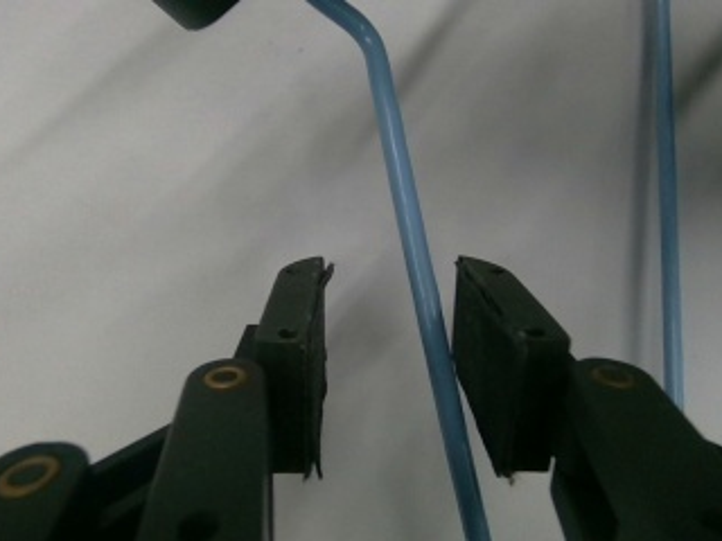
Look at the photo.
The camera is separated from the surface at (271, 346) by 0.071 metres.
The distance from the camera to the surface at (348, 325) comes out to 0.131 metres.
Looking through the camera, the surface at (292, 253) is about 0.135 metres away.
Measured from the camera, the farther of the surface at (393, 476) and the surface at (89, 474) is the surface at (393, 476).
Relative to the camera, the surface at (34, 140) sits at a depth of 0.136 metres.
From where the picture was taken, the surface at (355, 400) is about 0.127 metres away.
